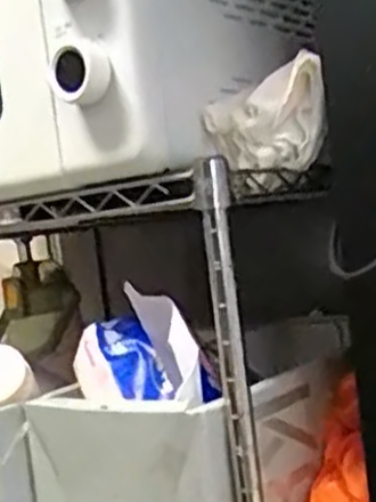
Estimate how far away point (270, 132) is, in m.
0.573
